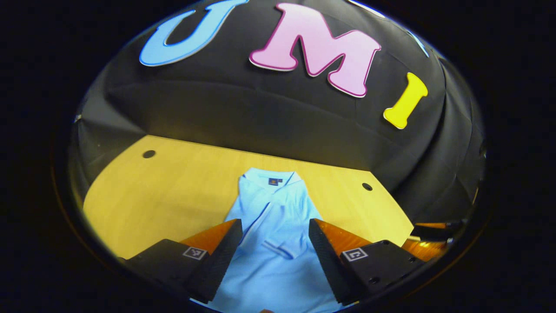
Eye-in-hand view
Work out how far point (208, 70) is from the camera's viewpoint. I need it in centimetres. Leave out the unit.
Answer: 24.8
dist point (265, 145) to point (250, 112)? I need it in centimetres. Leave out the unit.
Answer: 14.6
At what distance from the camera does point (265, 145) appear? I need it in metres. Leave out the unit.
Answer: 0.475
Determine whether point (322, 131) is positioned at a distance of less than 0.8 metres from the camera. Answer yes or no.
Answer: Yes
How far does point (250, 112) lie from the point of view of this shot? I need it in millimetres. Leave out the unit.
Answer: 370
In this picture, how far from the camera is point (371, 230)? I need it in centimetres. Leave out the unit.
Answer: 27.2
